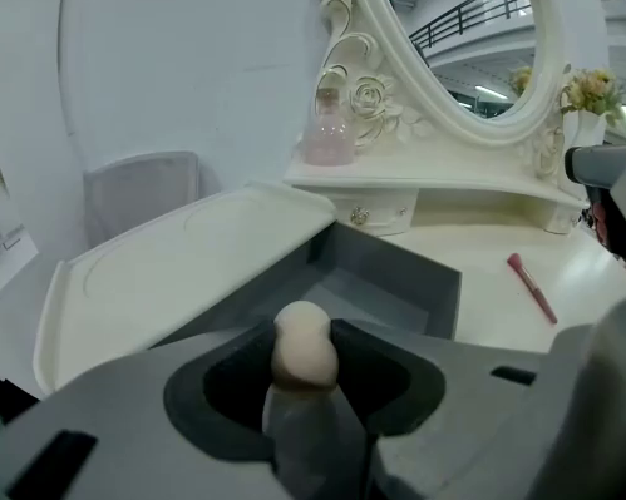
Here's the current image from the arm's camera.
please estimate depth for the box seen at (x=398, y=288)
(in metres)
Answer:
0.166 metres
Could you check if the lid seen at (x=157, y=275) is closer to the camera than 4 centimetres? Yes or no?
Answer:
no
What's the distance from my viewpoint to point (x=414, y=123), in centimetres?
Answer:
26.5 centimetres
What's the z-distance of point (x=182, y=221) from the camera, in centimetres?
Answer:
16.0 centimetres
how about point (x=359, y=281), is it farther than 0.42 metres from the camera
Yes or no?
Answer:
no
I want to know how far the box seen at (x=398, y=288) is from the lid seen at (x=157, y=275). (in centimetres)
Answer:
19.4 centimetres
